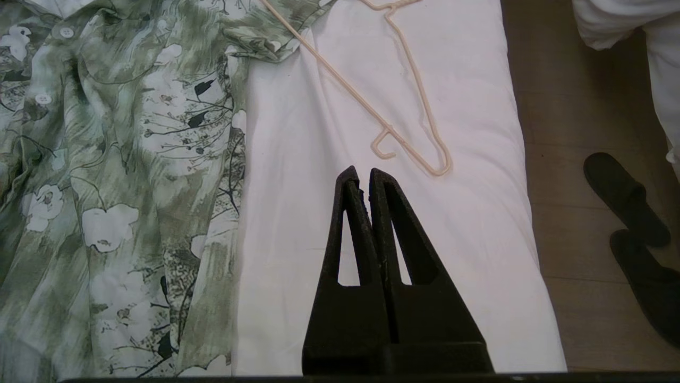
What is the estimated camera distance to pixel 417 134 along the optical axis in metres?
0.33

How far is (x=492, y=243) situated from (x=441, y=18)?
0.27m

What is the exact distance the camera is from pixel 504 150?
1.078 feet

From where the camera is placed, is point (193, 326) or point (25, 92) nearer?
point (193, 326)

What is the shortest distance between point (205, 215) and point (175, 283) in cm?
5.9

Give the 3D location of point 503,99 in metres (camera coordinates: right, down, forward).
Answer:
(0.168, -0.097, 0.353)

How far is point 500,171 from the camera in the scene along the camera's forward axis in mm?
318

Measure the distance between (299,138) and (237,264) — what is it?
12.9 cm

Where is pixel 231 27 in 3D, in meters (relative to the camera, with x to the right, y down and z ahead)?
(-0.121, -0.184, 0.380)

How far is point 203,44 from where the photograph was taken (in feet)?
1.28

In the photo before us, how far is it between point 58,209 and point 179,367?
0.19m

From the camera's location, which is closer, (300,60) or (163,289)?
(163,289)

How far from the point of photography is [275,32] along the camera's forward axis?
1.287 ft

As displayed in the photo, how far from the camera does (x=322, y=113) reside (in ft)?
1.09

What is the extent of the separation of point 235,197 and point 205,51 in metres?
0.20

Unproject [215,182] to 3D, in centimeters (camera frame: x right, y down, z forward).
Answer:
(-11.2, -1.0, 30.6)

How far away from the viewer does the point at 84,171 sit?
0.30 meters

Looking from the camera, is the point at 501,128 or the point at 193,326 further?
the point at 501,128

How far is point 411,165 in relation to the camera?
30.9 centimetres

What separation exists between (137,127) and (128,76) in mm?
83

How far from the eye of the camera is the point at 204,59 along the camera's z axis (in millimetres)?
382
